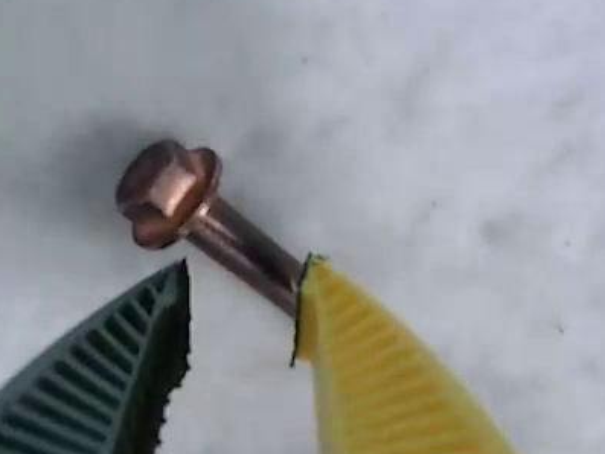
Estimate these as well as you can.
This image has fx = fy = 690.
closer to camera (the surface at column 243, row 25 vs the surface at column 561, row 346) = The surface at column 243, row 25
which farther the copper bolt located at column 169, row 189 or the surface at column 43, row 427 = The copper bolt located at column 169, row 189
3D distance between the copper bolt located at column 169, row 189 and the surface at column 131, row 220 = 0.9 centimetres
